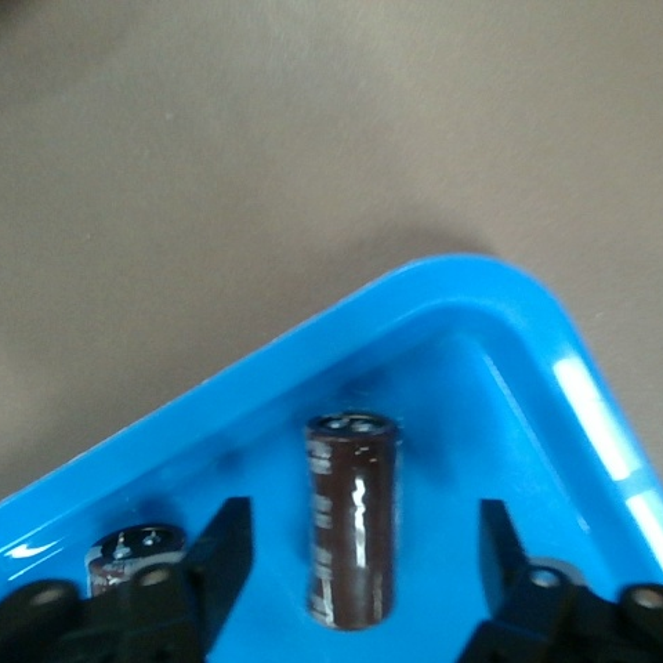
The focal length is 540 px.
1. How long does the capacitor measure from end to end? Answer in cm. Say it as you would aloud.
Seven centimetres.
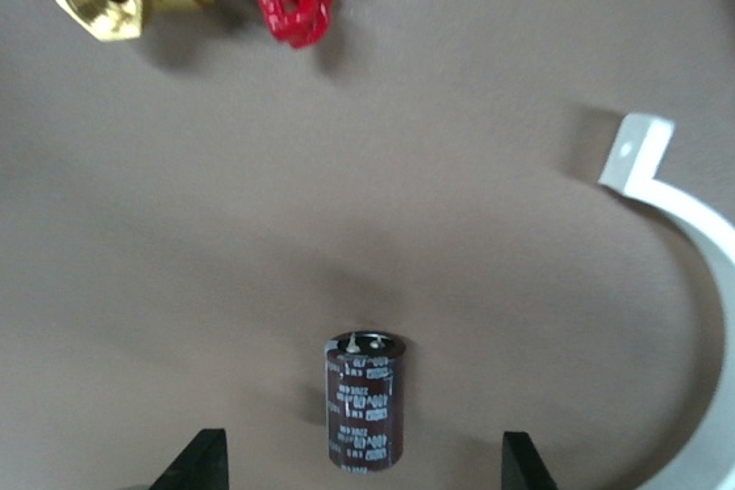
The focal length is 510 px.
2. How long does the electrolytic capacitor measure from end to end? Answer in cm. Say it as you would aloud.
Five centimetres.
